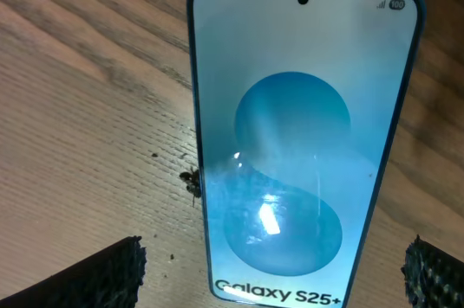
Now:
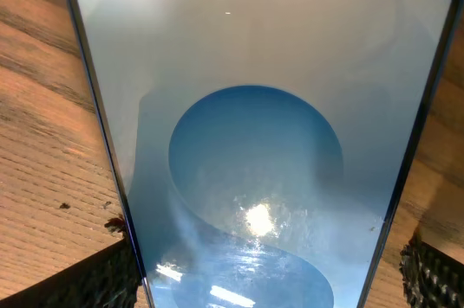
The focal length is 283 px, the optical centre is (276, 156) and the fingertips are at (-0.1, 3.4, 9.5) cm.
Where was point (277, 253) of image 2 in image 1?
[301, 193]
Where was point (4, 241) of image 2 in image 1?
[107, 181]
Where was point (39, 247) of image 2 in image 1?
[130, 187]
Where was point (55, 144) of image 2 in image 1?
[158, 109]
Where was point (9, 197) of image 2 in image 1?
[119, 147]
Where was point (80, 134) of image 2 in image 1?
[175, 102]
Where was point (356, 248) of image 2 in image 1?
[357, 191]
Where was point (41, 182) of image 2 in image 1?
[142, 136]
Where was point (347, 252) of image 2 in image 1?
[350, 194]
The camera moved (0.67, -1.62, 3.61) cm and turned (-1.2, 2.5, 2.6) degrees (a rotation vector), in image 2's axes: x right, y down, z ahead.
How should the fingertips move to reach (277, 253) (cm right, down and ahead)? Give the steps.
Same point in image 1: (301, 193)
Lens distortion: small
With the camera's turn undone = (301, 193) rotated by (1.2, -2.5, -2.6) degrees = (290, 186)
Disparity in y = 186 - 253 = -67 px
Pixels from centre = 186 - 156 = 30 px
Depth = (focal length · move down - pixels from centre · move ahead) / disparity = (283 · (-1.62) - 30 · 3.61) / (-67) = (-458.46 - 108.3) / (-67) = -566.76 / (-67) = 8.5 cm
Right of the camera = (x - centre x) · depth / focal length = (277 - 276) · 8.5 / 283 = 0.0 cm
Down from the camera = (y - centre y) · depth / focal length = (253 - 156) · 8.5 / 283 = 2.9 cm
Offset = (right, down, depth) - fingertips = (0.0, 2.9, 8.5) - (-0.1, 3.4, 9.5) = (0.1, -0.5, -1.0) cm
Is that point where the fingertips would close? yes
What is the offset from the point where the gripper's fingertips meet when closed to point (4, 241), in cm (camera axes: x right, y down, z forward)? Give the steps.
Same point in image 1: (107, 181)
Lens distortion: small
With the camera's turn undone = (107, 181) rotated by (1.2, -2.5, -2.6) degrees = (91, 184)
Disparity in x = 91 - 4 = 87 px
Pixels from centre = 91 - 276 = -185 px
Depth = (focal length · move right - pixels from centre · move ahead) / disparity = (283 · 0.67 - (-185) · 3.61) / 87 = (189.61 - (-667.85)) / 87 = 857.46 / 87 = 9.9 cm
Right of the camera = (x - centre x) · depth / focal length = (4 - 276) · 9.9 / 283 = -9.5 cm
Down from the camera = (y - centre y) · depth / focal length = (241 - 156) · 9.9 / 283 = 3.0 cm
Offset = (right, down, depth) - fingertips = (-9.5, 3.0, 9.9) - (-0.1, 3.4, 9.5) = (-9.4, -0.4, 0.4) cm
Is that point where the fingertips would close? no
